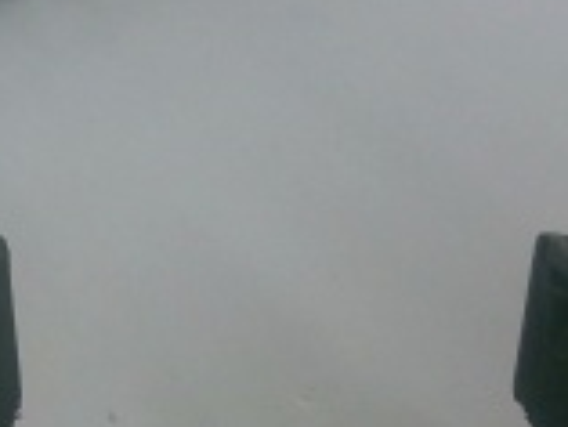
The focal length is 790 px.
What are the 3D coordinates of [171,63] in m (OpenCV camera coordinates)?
(-0.036, -0.047, 0.250)

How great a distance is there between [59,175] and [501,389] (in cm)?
13.2

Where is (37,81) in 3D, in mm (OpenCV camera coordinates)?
(-77, -41, 246)

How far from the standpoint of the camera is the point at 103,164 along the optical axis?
0.741 feet

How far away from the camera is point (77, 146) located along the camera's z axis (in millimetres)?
230

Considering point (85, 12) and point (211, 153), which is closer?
point (211, 153)

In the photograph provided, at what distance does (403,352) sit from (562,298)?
0.099 m

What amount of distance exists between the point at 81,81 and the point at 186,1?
4.7 centimetres

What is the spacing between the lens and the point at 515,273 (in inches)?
8.09

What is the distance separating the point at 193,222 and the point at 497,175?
0.277 feet

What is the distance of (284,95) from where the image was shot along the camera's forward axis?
0.794 ft

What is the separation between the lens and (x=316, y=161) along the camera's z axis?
0.746 ft

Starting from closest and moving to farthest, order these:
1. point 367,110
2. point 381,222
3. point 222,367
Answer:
point 222,367
point 381,222
point 367,110

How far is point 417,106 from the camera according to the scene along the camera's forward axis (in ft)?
0.786

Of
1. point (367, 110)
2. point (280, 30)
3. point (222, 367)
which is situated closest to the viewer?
point (222, 367)

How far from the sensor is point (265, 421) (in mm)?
180

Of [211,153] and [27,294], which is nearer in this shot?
[27,294]

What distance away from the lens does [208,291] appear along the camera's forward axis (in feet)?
0.659

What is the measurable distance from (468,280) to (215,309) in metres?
0.065

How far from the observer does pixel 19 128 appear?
23.4 centimetres

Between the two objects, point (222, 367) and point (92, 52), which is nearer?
point (222, 367)

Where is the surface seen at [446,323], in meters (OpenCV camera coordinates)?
(0.040, 0.027, 0.196)
